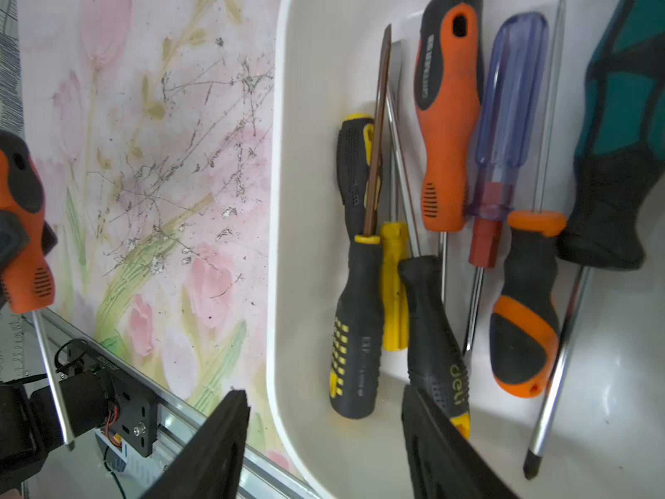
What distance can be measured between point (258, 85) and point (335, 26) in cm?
9.1

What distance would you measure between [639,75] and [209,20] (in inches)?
10.78

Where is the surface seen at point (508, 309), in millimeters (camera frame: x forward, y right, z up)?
(128, 78, -25)

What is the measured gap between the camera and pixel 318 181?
0.15 metres

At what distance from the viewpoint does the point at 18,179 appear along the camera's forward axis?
0.422 ft

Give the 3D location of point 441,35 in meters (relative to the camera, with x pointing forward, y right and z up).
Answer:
(0.125, 0.048, 0.089)

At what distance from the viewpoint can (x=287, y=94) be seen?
12.5 centimetres

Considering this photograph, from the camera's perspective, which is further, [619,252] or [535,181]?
[535,181]

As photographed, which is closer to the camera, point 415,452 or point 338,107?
point 415,452

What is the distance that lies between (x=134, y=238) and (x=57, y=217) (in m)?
0.20

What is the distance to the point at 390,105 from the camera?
159mm

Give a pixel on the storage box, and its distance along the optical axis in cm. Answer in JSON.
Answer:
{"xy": [293, 258], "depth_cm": 14.3}

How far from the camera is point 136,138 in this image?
28.6 centimetres

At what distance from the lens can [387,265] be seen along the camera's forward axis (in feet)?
0.52

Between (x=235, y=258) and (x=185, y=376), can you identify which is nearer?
(x=235, y=258)

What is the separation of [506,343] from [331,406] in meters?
0.10

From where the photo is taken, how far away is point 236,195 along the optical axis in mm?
231

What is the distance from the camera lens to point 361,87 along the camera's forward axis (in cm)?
16.8
